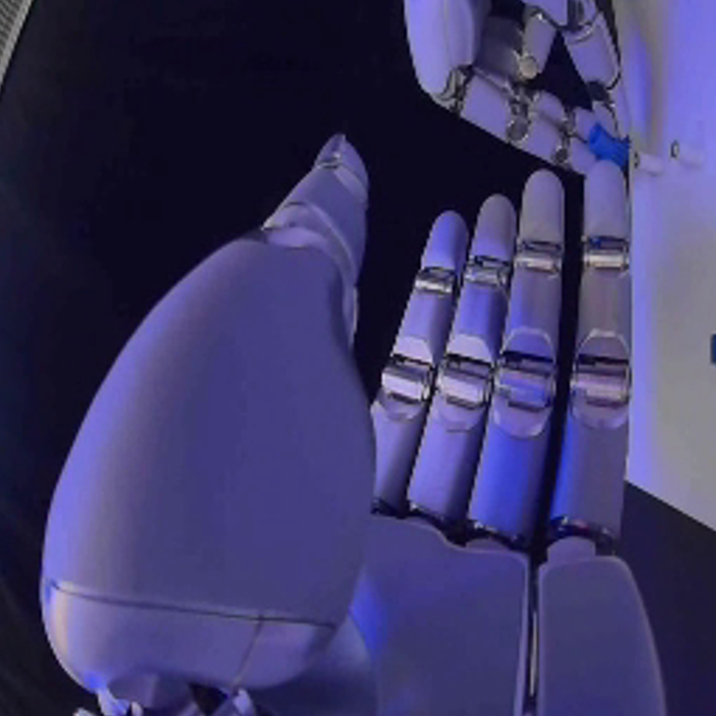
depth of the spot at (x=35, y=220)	768 mm
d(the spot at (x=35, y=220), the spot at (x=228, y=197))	629 mm
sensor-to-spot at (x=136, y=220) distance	706 mm
